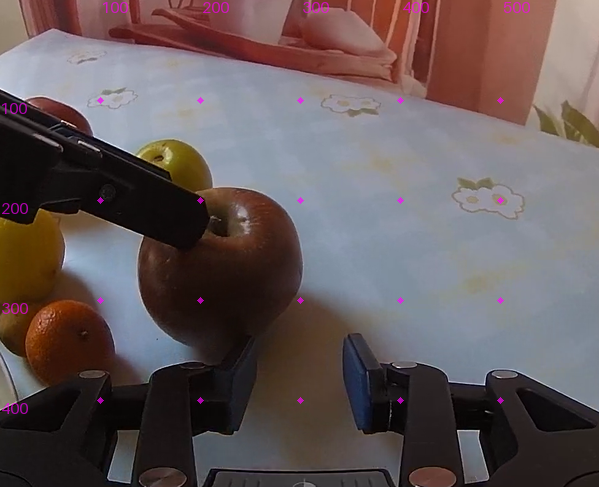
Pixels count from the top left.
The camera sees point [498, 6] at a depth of 35.6 cm.
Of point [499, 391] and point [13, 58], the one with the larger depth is point [13, 58].
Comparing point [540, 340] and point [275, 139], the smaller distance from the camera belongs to point [540, 340].
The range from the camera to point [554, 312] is 19.9 cm.
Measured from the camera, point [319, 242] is 23.6 cm away.
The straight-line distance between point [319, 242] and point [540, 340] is 12.1 cm.
